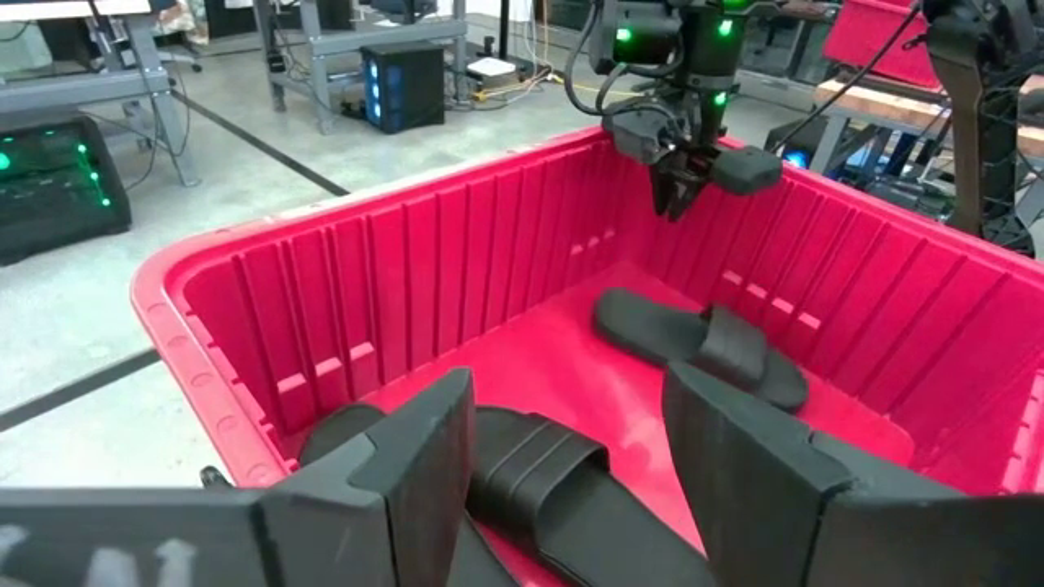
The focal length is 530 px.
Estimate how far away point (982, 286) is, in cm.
45.7
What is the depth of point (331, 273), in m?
0.398
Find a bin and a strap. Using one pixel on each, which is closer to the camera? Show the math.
Bin: pixel (314, 310), depth ≈ 40.4 cm
Strap: pixel (729, 357), depth ≈ 54.1 cm
Compare the depths: 40.4 < 54.1
Closer to the camera: bin
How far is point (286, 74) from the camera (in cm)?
352.4
